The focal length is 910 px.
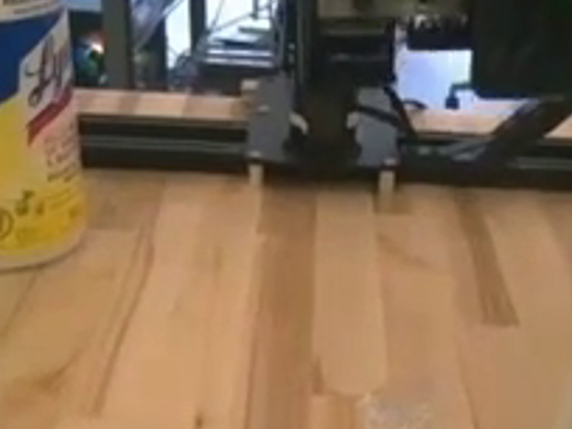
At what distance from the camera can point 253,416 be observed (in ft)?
1.571

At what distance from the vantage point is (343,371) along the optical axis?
1.700ft

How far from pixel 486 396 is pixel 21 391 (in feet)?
0.839

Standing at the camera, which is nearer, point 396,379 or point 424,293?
point 396,379

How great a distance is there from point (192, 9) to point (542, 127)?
249.3 cm

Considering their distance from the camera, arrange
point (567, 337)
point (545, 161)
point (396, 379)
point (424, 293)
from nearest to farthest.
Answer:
point (396, 379) < point (567, 337) < point (424, 293) < point (545, 161)

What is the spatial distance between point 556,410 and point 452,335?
0.089m

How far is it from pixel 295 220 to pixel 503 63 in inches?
16.21

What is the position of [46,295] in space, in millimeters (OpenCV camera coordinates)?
(-150, 53, 587)

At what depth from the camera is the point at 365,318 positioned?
1.871ft

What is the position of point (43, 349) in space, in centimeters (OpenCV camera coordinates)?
(-13.9, 7.9, 53.4)

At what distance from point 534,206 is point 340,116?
0.174m

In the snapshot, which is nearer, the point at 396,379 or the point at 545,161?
the point at 396,379

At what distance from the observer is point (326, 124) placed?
0.755m

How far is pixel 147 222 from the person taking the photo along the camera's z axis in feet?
2.250

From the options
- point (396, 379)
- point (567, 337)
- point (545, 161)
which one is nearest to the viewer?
point (396, 379)

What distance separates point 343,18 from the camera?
306 mm

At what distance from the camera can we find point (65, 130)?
614 millimetres

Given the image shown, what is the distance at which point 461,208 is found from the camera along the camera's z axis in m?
0.723

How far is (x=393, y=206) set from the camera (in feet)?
2.379

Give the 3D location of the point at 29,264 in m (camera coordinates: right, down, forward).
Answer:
(-0.168, 0.035, 0.618)

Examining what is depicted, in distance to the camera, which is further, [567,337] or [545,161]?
[545,161]

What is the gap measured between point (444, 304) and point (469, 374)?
81 millimetres
